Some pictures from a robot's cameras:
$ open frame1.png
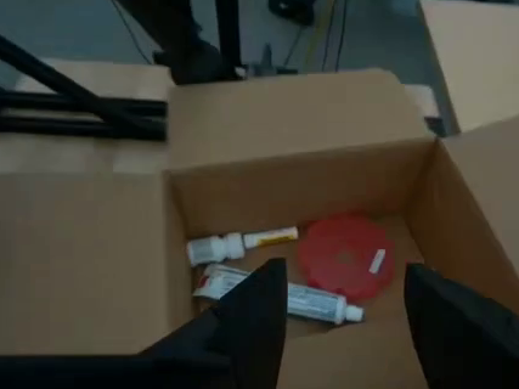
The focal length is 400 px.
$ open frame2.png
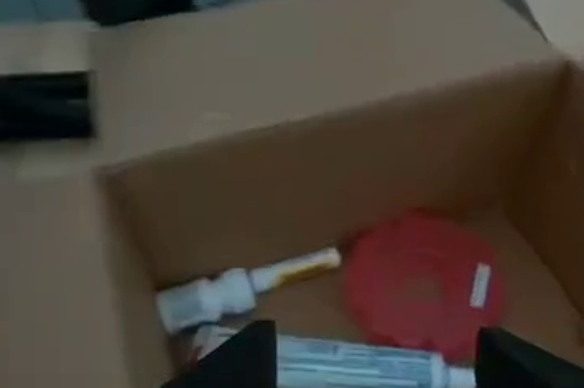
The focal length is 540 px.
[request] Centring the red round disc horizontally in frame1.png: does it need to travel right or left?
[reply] Left
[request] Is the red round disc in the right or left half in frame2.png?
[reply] Right
